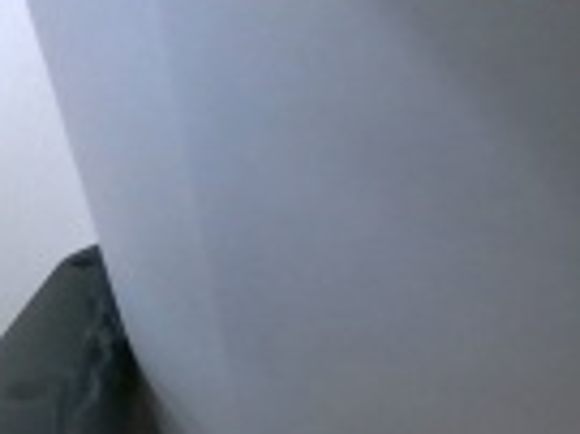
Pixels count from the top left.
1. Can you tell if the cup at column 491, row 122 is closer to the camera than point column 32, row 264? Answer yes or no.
Yes.
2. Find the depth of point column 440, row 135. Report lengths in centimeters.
4.7 centimeters.
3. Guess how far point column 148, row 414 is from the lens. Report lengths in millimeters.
It's roughly 87 millimeters from the lens.
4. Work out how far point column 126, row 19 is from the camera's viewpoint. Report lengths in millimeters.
The depth is 49 millimeters.
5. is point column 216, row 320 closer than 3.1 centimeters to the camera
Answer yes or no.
No.
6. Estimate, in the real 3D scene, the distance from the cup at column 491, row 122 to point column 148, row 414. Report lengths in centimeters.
That's roughly 5.2 centimeters.
